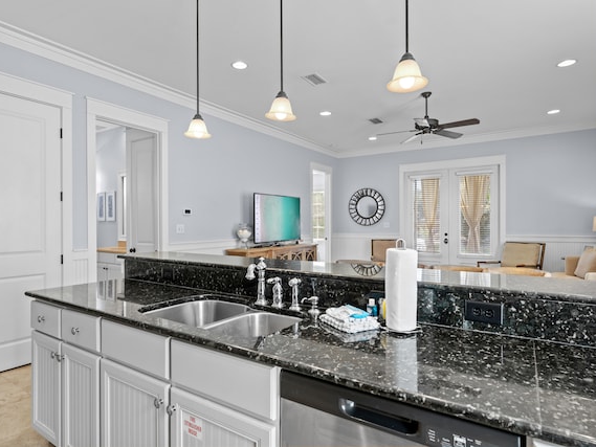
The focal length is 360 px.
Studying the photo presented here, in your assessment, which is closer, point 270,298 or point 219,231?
point 270,298

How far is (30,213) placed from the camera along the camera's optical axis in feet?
9.94

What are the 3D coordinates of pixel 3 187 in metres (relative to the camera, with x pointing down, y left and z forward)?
(-0.29, 2.38, 2.86)

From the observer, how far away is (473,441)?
80 cm

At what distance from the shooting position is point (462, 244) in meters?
6.58

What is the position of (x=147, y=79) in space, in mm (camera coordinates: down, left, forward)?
(-1527, 1596, 3789)

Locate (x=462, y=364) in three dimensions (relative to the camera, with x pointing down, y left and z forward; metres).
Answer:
(0.40, -0.46, 1.03)

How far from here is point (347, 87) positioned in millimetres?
4113

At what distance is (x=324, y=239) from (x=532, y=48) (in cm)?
516

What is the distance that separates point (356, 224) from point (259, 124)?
3160 mm

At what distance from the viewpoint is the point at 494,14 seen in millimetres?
2708

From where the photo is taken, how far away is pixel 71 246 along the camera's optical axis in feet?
10.8

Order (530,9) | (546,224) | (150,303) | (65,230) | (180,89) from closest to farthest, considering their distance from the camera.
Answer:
(150,303), (530,9), (65,230), (180,89), (546,224)

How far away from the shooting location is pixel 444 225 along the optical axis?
6.75 m

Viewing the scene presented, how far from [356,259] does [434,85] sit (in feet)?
14.1

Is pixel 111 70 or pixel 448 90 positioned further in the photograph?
pixel 448 90

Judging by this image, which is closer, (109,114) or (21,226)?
(21,226)

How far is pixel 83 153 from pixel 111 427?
2.69 m

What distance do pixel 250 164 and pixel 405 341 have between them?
181 inches

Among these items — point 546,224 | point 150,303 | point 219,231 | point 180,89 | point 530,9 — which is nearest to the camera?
point 150,303

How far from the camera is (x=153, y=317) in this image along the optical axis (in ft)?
4.90

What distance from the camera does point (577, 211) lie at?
18.8 feet

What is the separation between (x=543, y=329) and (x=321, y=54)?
2888 mm
